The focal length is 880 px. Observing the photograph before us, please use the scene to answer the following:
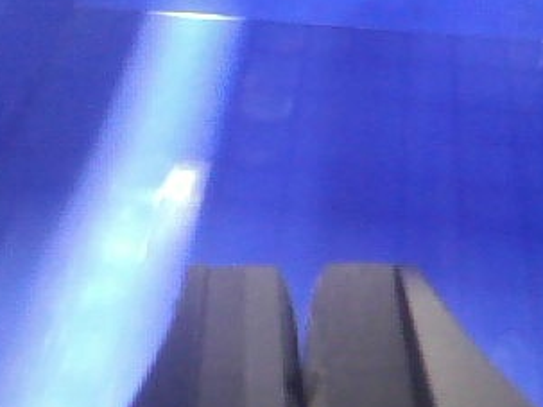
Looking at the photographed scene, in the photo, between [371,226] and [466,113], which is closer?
[371,226]

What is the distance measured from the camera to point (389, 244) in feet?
1.471

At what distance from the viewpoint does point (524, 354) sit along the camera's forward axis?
406 millimetres

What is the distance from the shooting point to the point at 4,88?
0.477 meters

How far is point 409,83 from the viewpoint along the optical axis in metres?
0.525

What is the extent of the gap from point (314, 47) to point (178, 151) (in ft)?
0.389

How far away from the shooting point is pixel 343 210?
462 millimetres

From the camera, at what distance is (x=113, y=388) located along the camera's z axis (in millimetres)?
395

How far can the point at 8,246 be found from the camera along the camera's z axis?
0.445 metres

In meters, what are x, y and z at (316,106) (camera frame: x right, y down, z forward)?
(0.026, -0.056, 0.512)

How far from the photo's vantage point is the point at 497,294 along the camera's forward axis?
1.402 ft

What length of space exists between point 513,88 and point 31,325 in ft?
0.978

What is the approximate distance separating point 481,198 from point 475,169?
20 mm

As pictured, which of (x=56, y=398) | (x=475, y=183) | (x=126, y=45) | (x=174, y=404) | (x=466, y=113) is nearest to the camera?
(x=174, y=404)

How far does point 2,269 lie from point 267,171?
14.1 cm

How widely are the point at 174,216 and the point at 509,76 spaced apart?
221 millimetres

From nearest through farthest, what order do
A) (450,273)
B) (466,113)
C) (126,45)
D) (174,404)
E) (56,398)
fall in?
(174,404) → (56,398) → (450,273) → (466,113) → (126,45)

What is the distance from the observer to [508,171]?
47.9cm

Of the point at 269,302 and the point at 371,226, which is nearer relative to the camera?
the point at 269,302

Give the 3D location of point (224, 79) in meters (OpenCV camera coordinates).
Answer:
(-0.028, -0.074, 0.528)

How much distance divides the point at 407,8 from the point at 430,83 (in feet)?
0.170

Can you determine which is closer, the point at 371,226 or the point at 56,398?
the point at 56,398

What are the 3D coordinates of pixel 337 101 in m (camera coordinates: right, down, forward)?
(0.039, -0.059, 0.515)
